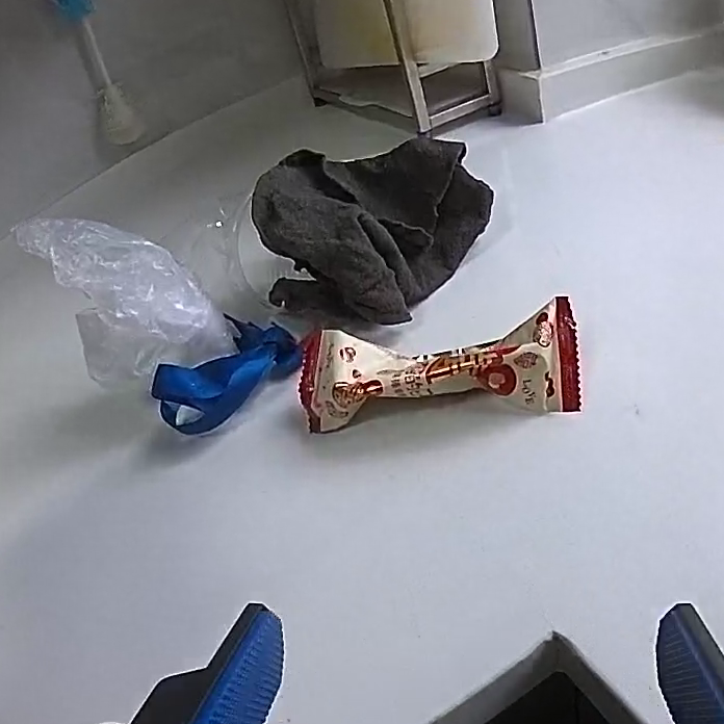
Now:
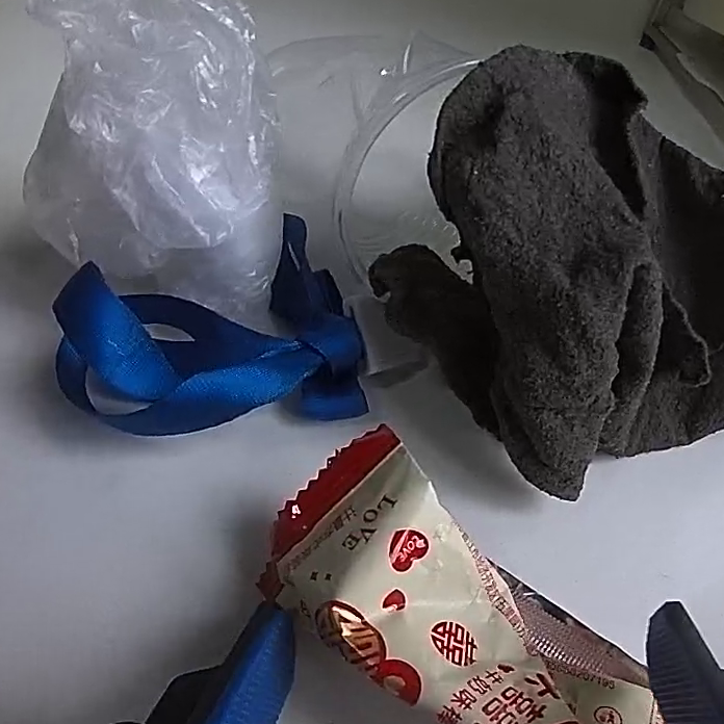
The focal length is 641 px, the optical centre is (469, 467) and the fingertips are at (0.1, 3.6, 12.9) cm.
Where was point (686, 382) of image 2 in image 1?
[427, 248]
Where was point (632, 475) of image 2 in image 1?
[436, 299]
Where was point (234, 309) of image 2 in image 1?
[224, 352]
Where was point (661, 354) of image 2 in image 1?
[401, 244]
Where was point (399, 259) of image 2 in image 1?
[277, 287]
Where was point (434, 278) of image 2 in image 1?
[295, 284]
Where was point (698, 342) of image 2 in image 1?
[416, 229]
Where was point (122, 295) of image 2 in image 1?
[181, 367]
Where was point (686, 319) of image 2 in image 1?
[403, 224]
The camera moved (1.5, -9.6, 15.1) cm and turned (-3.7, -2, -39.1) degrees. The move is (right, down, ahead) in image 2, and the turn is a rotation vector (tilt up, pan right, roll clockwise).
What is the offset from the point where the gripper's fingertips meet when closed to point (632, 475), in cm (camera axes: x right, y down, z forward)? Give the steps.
Same point in image 1: (436, 299)
Lens distortion: small
Without the rotation = (436, 299) rotated by (3.7, 2, 39.1) degrees = (586, 281)
Parallax in y = 281 − 475 = -194 px
Pixels from centre = 281 − 467 = -186 px
Depth = (focal length × move down − pixels from centre × move ahead) ÷ parallax = (641 × (-9.6) − (-186) × 15.1) ÷ (-194) = (-6153.6 − (-2808.6)) ÷ (-194) = -3345 ÷ (-194) = 17.2 cm
Right of the camera = (x − centre x) × depth ÷ focal length = (632 − 469) × 17.2 ÷ 641 = 4.4 cm
Down from the camera = (y − centre y) × depth ÷ focal length = (475 − 467) × 17.2 ÷ 641 = 0.2 cm
From the fingertips = (right, down, depth) − fingertips = (4.4, 0.2, 17.2) − (0.1, 3.6, 12.9) = (4.3, -3.4, 4.3) cm
Between the fingers? no
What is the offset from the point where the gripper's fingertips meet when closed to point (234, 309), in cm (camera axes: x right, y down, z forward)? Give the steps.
Same point in image 1: (224, 352)
Lens distortion: large, but it has little effect on this depth
Without the rotation = (224, 352) rotated by (3.7, 2, 39.1) degrees = (385, 189)
Parallax in x = 385 − 234 = 151 px
Pixels from centre = 385 − 469 = -84 px
Depth = (focal length × move right − pixels from centre × move ahead) ÷ parallax = (641 × 1.5 − (-84) × 15.1) ÷ 151 = (961.5 − (-1268.4)) ÷ 151 = 2229.9 ÷ 151 = 14.8 cm
Right of the camera ≈ -5.8 cm
Down from the camera ≈ -3.9 cm
From the fingertips = (right, down, depth) − fingertips = (-5.8, -3.9, 14.8) − (0.1, 3.6, 12.9) = (-5.9, -7.5, 1.9) cm
Between the fingers? no
